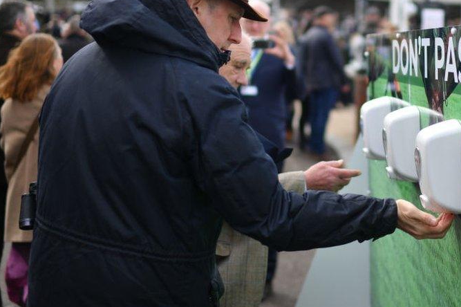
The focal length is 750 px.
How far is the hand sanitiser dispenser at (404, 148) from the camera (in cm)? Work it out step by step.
Edges: (413, 105), (413, 181)
True size ≈ 20.7 cm
Apparent size = 181 - 105 = 76 px
Depth = focal length * true size / apparent size = 750 * 20.7 / 76 = 204.3 cm
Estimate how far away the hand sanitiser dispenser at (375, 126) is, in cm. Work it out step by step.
Edges: (395, 97), (367, 157)
True size ≈ 21.8 cm
Apparent size = sqrt((395 - 367)^2 + (157 - 97)^2) = 66 px
Depth = focal length * true size / apparent size = 750 * 21.8 / 66 = 247.7 cm
